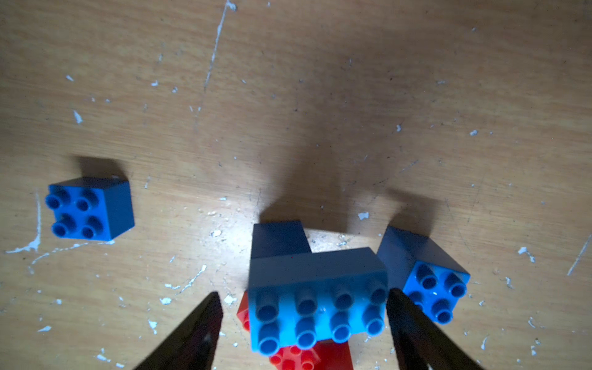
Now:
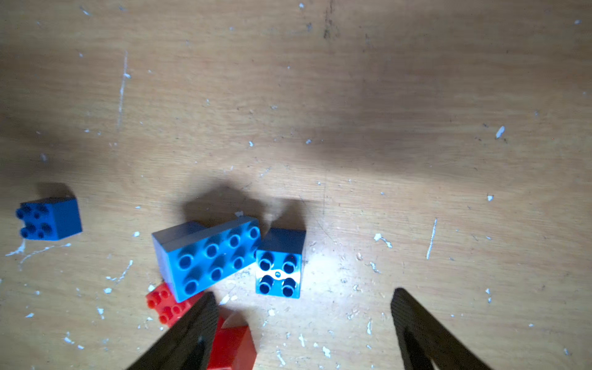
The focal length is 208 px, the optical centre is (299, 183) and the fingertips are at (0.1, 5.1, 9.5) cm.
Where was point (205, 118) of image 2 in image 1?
[342, 86]
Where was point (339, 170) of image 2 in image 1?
[501, 171]
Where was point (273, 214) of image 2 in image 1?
[407, 218]
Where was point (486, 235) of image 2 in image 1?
out of view
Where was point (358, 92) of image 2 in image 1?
[552, 76]
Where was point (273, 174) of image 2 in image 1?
[418, 170]
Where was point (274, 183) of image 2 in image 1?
[417, 181]
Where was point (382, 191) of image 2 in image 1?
[543, 200]
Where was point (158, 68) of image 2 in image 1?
[282, 2]
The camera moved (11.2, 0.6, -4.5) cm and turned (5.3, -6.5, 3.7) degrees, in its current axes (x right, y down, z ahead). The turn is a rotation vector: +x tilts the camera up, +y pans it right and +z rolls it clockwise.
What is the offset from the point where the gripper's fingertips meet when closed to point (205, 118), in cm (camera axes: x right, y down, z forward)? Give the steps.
Match in image 1: (342, 86)
Lens distortion: small
With the camera's turn undone = (342, 86) rotated by (-5.3, 6.5, -3.7) degrees = (359, 103)
Disparity in x = 359 − 205 = 154 px
Pixels from centre = 359 − 299 = 60 px
Depth = (focal length × move right − pixels from centre × move ahead) / disparity = (208 × 11.2 − 60 × (-4.5)) / 154 = (2329.6 − (-270)) / 154 = 2599.6 / 154 = 16.9 cm
Right of the camera ≈ -7.6 cm
Down from the camera ≈ -5.0 cm
Offset = (right, down, depth) − fingertips = (-7.6, -5.0, 16.9) − (0.1, 5.1, 9.5) = (-7.7, -10.1, 7.4) cm
Between the fingers? no
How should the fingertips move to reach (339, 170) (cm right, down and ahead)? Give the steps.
Match in image 1: (501, 171)
Lens distortion: small
With the camera's turn undone = (501, 171) rotated by (-5.3, 6.5, -3.7) degrees = (551, 174)
Disparity in x = 551 − 339 = 212 px
Pixels from centre = 551 − 299 = 252 px
Depth = (focal length × move right − pixels from centre × move ahead) / disparity = (208 × 11.2 − 252 × (-4.5)) / 212 = (2329.6 − (-1134)) / 212 = 3463.6 / 212 = 16.3 cm
Right of the camera = (x − centre x) × depth / focal length = (339 − 299) × 16.3 / 208 = 3.1 cm
Down from the camera = (y − centre y) × depth / focal length = (170 − 183) × 16.3 / 208 = -1.0 cm
Offset = (right, down, depth) − fingertips = (3.1, -1.0, 16.3) − (0.1, 5.1, 9.5) = (3.0, -6.1, 6.8) cm
Between the fingers? no
